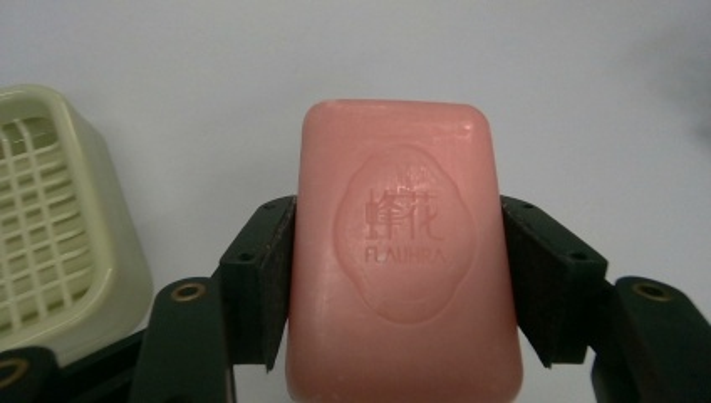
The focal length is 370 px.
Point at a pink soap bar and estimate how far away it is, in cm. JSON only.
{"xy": [403, 336], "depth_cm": 7.5}
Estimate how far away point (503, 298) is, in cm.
8.1
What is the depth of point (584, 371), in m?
0.170
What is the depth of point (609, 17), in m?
0.297
